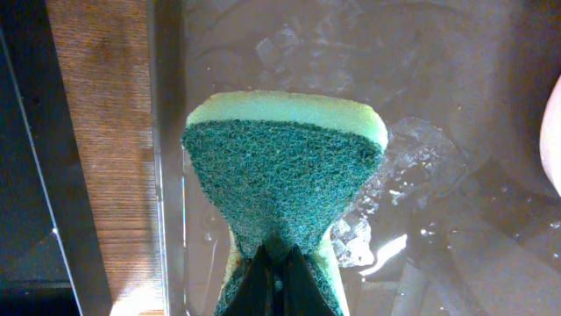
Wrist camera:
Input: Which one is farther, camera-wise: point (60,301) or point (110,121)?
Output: Point (60,301)
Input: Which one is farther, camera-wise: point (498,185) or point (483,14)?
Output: Point (498,185)
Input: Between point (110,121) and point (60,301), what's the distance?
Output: 158 millimeters
